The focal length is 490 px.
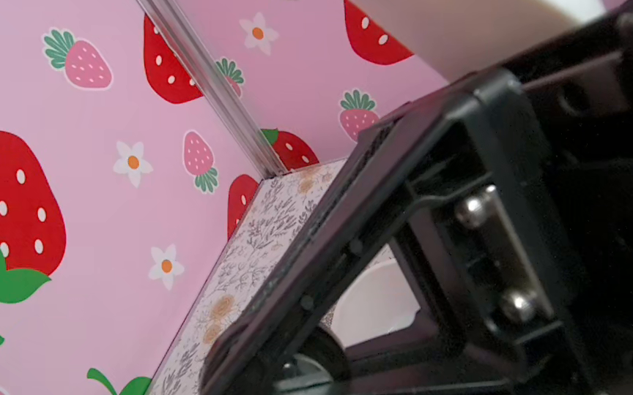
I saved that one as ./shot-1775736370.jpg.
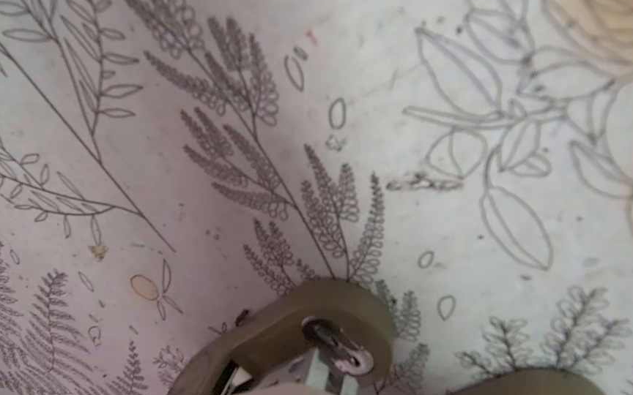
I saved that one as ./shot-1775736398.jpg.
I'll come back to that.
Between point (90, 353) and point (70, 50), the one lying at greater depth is point (90, 353).
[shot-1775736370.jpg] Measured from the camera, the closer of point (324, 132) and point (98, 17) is point (98, 17).
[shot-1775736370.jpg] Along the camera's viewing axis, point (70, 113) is 63.1 centimeters out.
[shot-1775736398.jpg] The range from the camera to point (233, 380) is 12.0 centimeters.
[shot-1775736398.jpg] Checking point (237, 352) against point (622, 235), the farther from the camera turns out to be point (237, 352).
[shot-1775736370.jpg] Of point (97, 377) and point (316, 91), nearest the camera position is point (97, 377).
